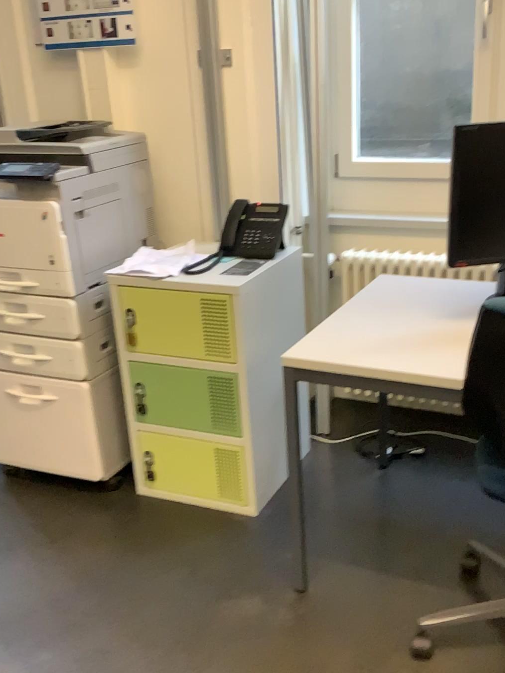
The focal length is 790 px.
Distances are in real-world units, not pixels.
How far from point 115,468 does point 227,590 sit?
0.80m

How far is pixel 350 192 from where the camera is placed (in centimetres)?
325

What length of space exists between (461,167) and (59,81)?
178 cm

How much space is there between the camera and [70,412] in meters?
2.78

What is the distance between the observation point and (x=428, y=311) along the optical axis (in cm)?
224

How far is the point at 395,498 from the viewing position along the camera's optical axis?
2689 millimetres

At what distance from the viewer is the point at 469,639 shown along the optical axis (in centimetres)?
200

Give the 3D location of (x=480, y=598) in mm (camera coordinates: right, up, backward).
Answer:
(627, -721, -2139)

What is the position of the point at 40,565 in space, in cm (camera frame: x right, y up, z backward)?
(-65, -71, -246)

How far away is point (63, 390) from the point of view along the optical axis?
2744mm

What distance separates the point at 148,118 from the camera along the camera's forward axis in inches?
117

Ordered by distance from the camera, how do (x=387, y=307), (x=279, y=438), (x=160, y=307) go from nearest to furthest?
(x=387, y=307) → (x=160, y=307) → (x=279, y=438)

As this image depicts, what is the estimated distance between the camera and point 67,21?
9.71 ft

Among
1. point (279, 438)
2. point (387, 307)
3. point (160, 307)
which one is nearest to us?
point (387, 307)

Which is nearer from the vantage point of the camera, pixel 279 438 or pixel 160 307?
pixel 160 307

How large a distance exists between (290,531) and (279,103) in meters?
1.55

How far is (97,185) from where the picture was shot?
2.63 meters

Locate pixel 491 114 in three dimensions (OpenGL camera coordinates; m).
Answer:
(0.89, 0.83, -2.95)

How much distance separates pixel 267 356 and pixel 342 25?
1.35 meters

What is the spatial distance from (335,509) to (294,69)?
161 centimetres

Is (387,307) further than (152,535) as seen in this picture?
No

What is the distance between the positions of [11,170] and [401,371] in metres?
1.44
